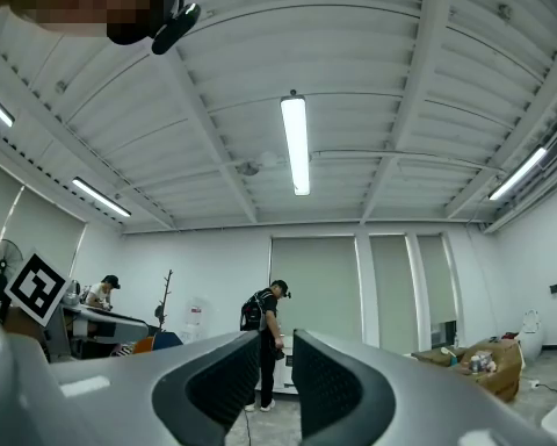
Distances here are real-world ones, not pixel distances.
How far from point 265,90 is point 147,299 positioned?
3981 millimetres

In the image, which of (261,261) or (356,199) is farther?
(261,261)

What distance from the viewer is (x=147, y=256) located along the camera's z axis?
10.996ft

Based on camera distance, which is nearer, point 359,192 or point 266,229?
point 359,192

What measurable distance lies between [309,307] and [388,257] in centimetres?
163.4

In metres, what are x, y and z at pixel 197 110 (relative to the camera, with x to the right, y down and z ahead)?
(-0.714, -1.024, 1.384)

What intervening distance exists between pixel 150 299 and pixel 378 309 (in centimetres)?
425.1

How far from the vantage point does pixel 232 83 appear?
1307 mm

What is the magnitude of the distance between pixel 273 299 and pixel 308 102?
2087mm

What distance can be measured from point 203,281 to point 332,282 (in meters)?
2.284

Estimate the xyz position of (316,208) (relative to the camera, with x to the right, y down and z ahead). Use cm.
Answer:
(64.7, -25.6, 299.1)

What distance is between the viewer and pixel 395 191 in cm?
242.5

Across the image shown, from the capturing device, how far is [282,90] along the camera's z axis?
1.369 m

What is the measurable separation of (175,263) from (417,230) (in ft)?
15.543

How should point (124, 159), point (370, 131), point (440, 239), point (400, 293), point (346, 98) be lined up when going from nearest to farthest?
point (346, 98), point (370, 131), point (124, 159), point (400, 293), point (440, 239)

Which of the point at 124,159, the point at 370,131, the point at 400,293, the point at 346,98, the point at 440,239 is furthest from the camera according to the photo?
the point at 440,239

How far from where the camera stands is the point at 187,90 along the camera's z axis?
120.7 cm

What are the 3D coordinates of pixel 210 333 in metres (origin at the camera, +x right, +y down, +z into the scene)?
(-1.145, 1.833, 2.469)

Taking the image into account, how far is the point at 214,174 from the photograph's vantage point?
7.628 ft

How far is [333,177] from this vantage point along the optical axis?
2.322 metres

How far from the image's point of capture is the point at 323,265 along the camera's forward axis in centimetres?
290.6

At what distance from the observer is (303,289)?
9.063 ft

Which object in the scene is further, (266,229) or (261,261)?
(266,229)
